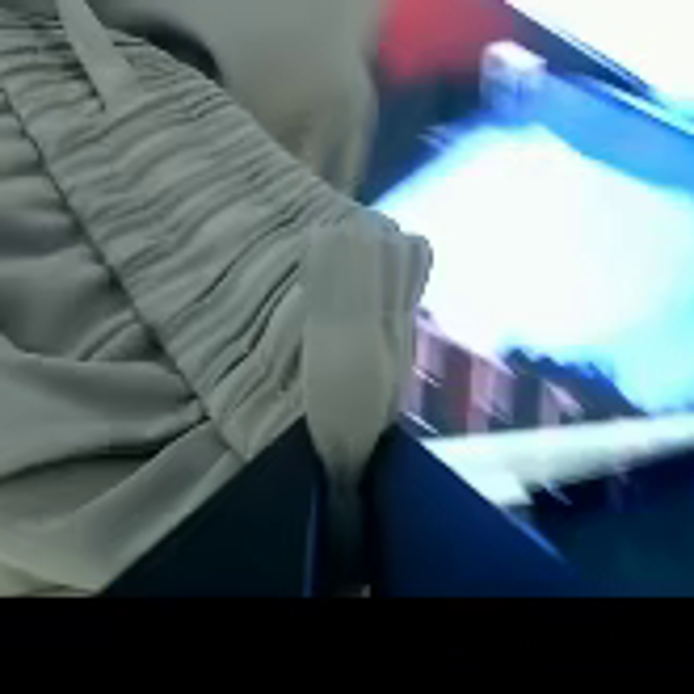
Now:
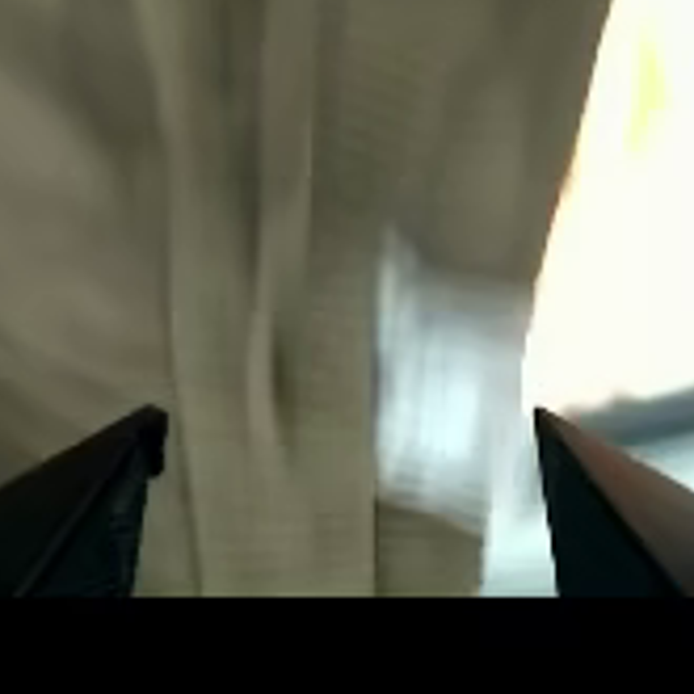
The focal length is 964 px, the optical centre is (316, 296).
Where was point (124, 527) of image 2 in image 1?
on the gripper
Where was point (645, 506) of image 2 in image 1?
on the gripper
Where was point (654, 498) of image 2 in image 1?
on the gripper
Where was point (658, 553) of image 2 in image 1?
on the gripper
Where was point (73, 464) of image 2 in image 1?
on the gripper
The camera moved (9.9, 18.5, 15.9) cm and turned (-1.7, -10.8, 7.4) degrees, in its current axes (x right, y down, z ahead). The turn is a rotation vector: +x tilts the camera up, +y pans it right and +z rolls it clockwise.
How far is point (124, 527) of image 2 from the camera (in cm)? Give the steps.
In image 1: it moves with the camera, so can't triangulate
Depth by eye ~ 15.2 cm
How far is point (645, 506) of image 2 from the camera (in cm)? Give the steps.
In image 1: it moves with the camera, so can't triangulate
Depth by eye ~ 12.7 cm
